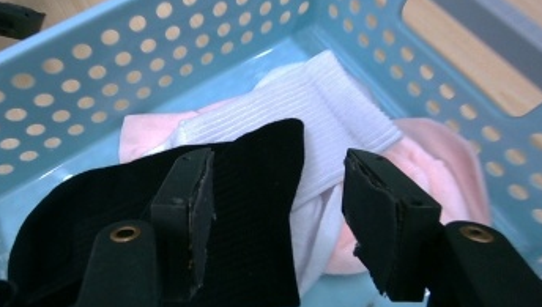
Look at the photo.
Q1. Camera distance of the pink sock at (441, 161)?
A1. 0.192m

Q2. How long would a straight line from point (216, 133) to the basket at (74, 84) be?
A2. 0.077m

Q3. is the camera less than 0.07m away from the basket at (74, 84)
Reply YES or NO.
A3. NO

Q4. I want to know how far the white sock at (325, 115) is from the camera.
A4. 0.189m

